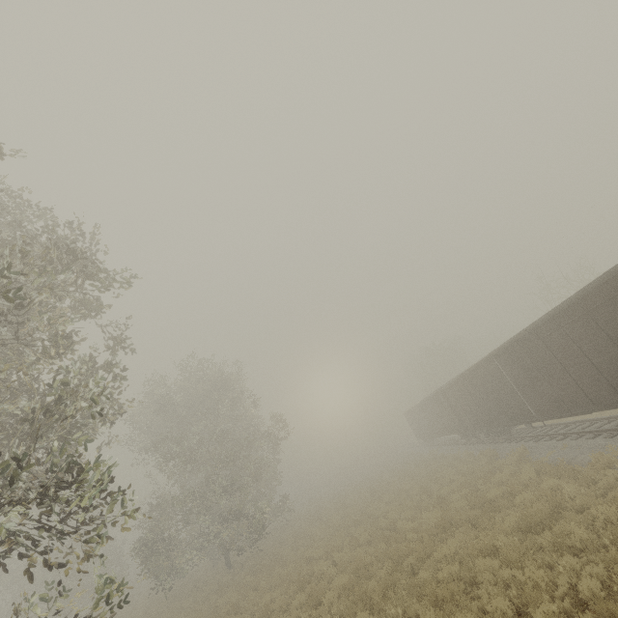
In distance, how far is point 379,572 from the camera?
10367 millimetres

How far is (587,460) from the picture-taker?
1159cm

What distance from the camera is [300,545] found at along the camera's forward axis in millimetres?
19656

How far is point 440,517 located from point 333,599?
5.58 metres

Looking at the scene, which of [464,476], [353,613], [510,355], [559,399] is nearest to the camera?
[353,613]

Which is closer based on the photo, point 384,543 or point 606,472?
point 606,472

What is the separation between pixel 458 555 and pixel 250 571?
1518cm

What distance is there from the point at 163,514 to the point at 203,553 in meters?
4.18

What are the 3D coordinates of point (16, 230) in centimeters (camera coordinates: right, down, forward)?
(-1027, -277, 1087)

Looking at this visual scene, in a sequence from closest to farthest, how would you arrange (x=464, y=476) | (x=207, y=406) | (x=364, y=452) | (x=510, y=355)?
(x=510, y=355) < (x=464, y=476) < (x=207, y=406) < (x=364, y=452)

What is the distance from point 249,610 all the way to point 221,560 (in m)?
18.1

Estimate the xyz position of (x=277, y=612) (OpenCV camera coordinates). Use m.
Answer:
(-1.13, 10.93, 11.12)

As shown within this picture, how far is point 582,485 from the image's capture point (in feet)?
32.5

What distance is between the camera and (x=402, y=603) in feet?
26.6

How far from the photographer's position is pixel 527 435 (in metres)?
18.0

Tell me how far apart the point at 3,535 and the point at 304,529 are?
84.3 feet

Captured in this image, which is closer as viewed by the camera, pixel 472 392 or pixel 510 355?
pixel 510 355

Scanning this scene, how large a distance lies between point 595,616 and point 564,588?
690 millimetres

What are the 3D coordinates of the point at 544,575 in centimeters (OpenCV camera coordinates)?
(476, 538, 625)

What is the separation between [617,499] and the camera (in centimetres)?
736

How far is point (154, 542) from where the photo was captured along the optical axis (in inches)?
752

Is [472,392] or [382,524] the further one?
[472,392]
